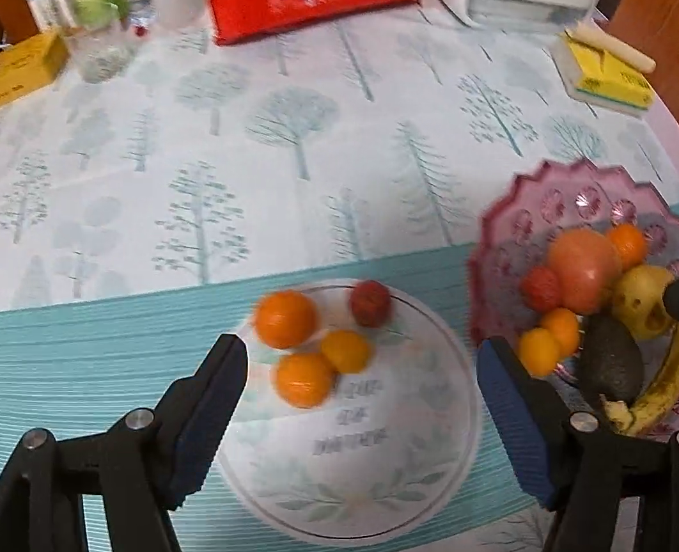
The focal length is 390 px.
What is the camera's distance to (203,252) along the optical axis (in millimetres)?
321

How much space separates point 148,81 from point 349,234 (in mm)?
330

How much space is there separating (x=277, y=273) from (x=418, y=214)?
0.13 metres

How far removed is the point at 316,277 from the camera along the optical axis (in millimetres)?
315

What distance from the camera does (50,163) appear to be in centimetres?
35.8

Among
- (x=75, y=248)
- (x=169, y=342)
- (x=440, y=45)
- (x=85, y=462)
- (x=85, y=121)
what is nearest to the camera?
(x=85, y=462)

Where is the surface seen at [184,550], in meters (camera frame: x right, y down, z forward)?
(-0.118, 0.210, 0.228)

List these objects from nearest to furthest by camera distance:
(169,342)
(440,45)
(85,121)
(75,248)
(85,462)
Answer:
(85,462), (169,342), (75,248), (85,121), (440,45)

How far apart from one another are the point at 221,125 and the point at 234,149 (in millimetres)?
40

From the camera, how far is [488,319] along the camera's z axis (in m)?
0.24

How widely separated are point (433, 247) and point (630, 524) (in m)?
0.33

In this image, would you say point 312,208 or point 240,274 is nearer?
point 240,274

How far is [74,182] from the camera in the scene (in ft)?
1.14

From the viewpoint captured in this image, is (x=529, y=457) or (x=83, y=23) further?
(x=83, y=23)

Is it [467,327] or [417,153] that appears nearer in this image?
[467,327]

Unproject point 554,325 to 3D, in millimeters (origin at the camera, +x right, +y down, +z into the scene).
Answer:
(159, 40, 263)

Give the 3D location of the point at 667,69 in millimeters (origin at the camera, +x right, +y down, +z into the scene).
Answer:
(1631, -986, 1237)

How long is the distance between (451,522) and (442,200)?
0.27 m

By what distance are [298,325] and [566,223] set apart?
0.795ft

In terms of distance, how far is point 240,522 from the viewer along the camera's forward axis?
0.790 feet

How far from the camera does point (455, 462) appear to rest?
0.857ft

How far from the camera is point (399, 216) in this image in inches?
13.35

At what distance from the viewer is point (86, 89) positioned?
406mm
